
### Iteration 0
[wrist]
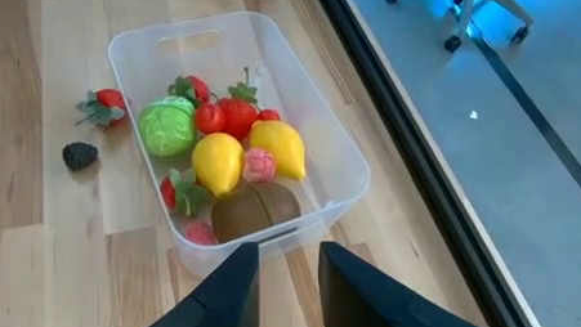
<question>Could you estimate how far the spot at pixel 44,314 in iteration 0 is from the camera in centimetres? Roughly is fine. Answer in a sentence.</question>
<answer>From where the picture was taken, the spot at pixel 44,314 in iteration 0 is about 27 cm away.</answer>

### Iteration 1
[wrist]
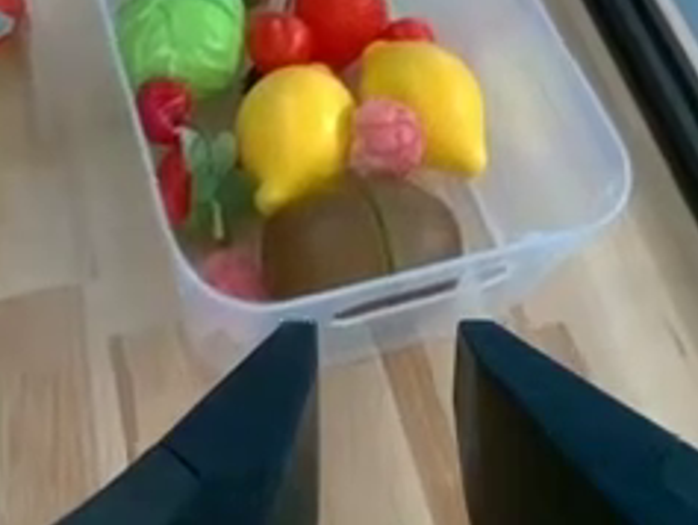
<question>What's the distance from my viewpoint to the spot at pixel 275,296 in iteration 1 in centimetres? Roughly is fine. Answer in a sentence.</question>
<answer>Seen from the camera, the spot at pixel 275,296 in iteration 1 lies at a depth of 31 cm.</answer>

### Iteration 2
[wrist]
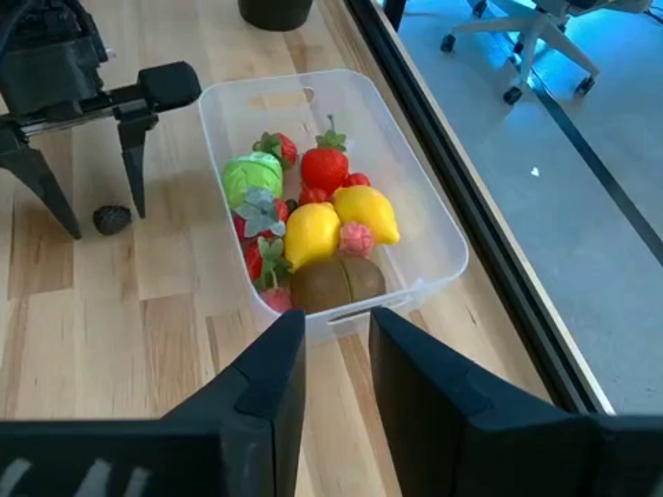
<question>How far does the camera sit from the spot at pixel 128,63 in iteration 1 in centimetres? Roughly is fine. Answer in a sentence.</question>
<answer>The camera sees the spot at pixel 128,63 in iteration 1 at a depth of 33 cm.</answer>
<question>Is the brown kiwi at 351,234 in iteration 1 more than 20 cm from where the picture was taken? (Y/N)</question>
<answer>Y</answer>
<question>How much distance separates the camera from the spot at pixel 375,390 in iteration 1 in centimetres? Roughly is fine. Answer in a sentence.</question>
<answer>The camera sees the spot at pixel 375,390 in iteration 1 at a depth of 33 cm.</answer>
